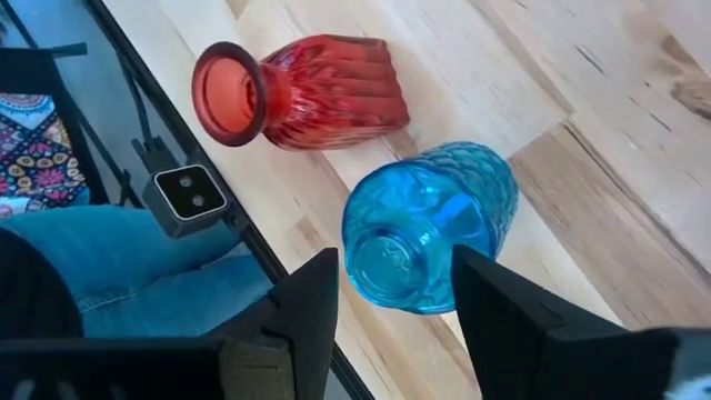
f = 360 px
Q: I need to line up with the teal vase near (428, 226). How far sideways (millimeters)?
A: right 12 mm
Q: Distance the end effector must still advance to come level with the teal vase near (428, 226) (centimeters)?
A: 1.6 cm
